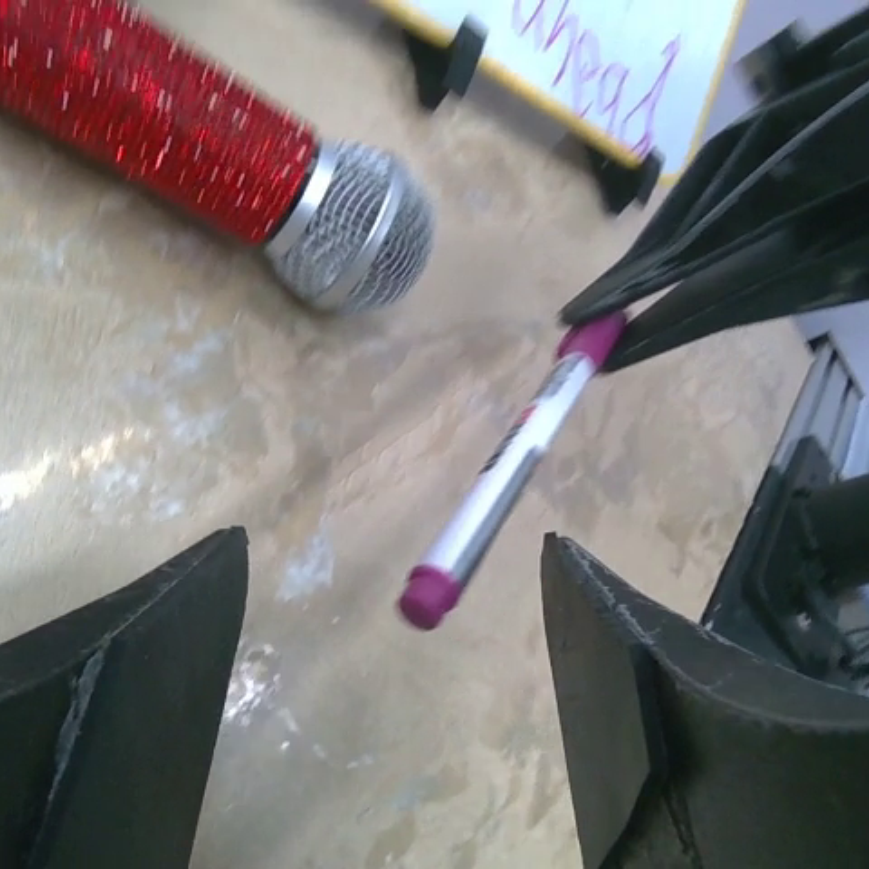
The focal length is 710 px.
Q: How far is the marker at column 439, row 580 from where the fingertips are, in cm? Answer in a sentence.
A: Right now, the marker at column 439, row 580 is 2.3cm from the gripper tips.
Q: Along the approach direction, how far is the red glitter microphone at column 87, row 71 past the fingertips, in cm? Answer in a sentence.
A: The remaining forward travel before the fingers are even with the red glitter microphone at column 87, row 71 is 9.7cm.
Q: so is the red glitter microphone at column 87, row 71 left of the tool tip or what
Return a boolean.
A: true
